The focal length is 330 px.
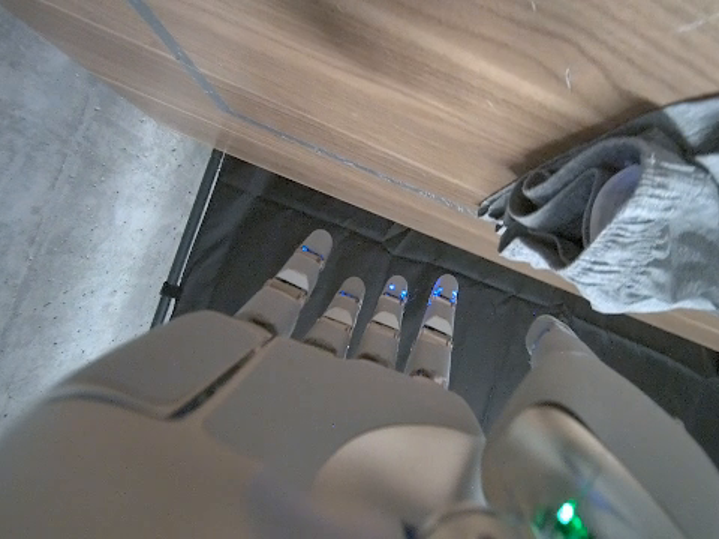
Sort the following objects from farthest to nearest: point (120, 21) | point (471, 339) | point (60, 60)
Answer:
point (471, 339) → point (60, 60) → point (120, 21)

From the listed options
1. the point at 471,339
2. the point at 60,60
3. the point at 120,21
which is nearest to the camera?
the point at 120,21

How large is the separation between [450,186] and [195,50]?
26.7cm

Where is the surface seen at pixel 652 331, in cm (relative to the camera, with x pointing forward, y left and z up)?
(68.1, -67.6, -13.2)

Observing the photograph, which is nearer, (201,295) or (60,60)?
(60,60)

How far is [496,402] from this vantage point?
26.39 inches

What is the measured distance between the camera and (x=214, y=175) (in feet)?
2.280

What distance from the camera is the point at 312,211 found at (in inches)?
27.09

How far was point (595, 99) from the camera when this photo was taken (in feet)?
0.543

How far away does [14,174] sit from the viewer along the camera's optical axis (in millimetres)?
486

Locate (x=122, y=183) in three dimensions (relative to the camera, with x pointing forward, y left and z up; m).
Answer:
(0.647, 0.410, 0.139)

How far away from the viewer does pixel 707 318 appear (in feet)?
1.530

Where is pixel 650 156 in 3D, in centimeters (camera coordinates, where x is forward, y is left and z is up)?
(15.0, -14.6, 5.3)

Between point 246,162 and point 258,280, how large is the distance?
0.715 feet

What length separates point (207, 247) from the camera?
0.695 metres

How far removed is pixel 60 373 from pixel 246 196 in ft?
1.416

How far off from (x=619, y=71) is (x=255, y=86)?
299mm

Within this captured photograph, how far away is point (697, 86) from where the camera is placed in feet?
0.435

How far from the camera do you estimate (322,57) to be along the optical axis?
0.242 metres

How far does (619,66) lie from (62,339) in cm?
82.0

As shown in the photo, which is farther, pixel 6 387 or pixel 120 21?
pixel 6 387

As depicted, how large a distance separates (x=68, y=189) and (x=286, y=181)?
12.68 inches

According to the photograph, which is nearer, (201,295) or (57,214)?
(57,214)
